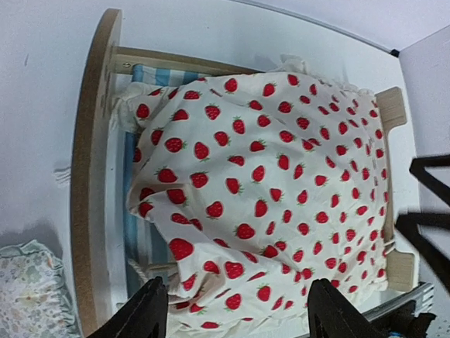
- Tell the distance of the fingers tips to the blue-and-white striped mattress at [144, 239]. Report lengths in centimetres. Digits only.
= 23.6
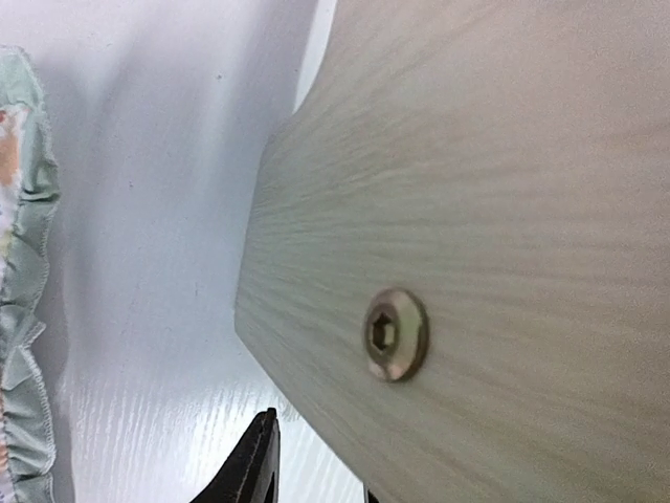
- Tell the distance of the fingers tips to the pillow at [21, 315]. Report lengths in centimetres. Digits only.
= 9.5
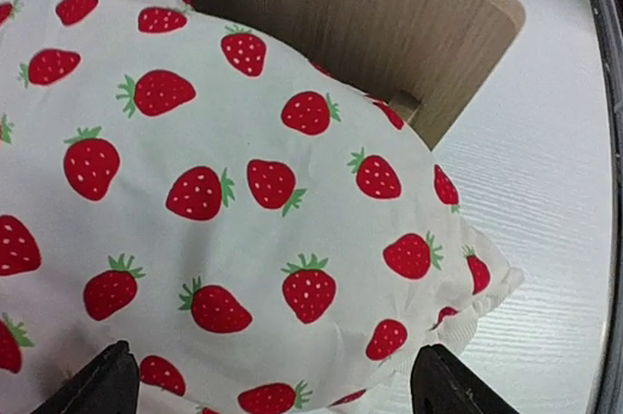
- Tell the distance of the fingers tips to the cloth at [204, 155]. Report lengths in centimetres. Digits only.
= 6.3
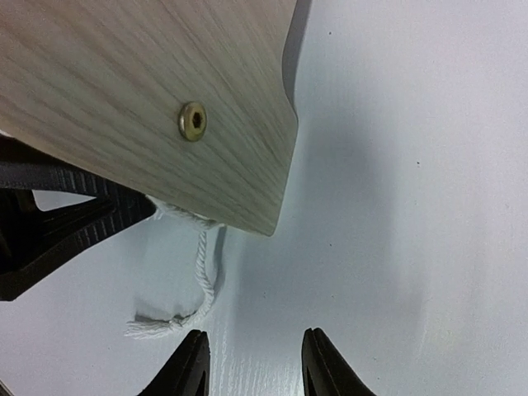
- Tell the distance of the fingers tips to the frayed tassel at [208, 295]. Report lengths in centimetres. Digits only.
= 8.0
